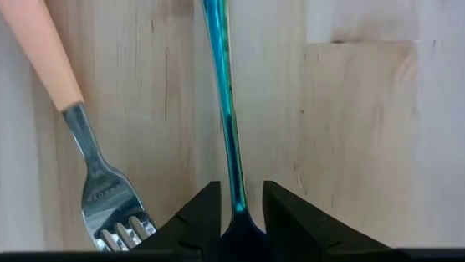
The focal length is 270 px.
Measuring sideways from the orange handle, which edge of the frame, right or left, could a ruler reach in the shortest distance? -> Left
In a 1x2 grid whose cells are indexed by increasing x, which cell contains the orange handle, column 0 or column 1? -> Column 0
